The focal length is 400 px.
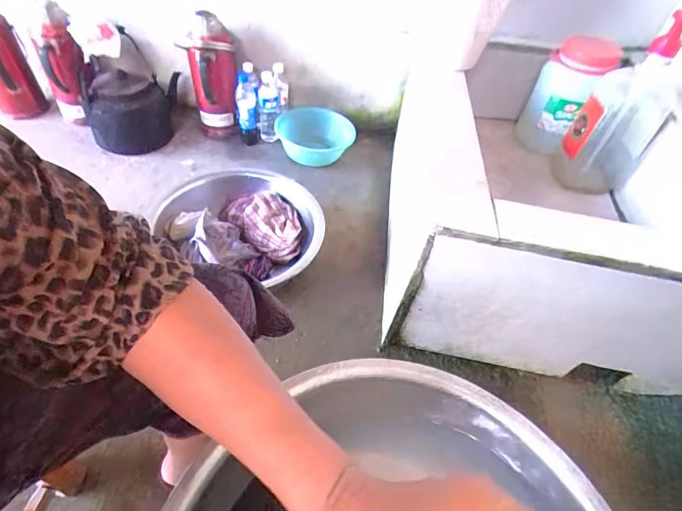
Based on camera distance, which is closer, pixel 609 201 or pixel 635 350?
pixel 635 350

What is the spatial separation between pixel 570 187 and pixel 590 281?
0.720m

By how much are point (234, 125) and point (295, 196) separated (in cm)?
47.4

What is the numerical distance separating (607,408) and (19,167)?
1.103m

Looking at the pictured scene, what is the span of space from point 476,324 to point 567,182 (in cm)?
71.9

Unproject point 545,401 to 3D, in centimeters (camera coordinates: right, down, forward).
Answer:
(44.8, 32.3, 91.5)

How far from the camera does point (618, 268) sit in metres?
0.657

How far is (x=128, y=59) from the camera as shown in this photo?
50.58 inches

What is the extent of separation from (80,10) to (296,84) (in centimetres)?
76.3

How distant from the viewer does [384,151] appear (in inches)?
53.08

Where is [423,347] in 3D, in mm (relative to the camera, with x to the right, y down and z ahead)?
(182, 207, 909)

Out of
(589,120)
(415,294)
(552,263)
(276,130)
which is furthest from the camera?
(276,130)

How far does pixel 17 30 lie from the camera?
1205 mm

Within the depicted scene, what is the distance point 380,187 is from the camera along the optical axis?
1.228 metres

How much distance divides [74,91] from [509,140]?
1439mm

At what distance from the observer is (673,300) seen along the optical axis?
0.693 metres

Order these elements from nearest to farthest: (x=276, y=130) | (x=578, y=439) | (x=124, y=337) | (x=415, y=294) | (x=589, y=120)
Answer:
1. (x=124, y=337)
2. (x=415, y=294)
3. (x=578, y=439)
4. (x=589, y=120)
5. (x=276, y=130)

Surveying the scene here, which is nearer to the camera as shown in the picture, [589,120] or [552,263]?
[552,263]

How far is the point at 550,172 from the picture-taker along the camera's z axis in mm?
1297

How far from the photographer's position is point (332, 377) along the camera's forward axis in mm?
652

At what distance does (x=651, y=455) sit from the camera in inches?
33.65

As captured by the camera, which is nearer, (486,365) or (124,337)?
(124,337)

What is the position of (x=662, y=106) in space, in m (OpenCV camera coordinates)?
(0.802, -0.374, 1.061)
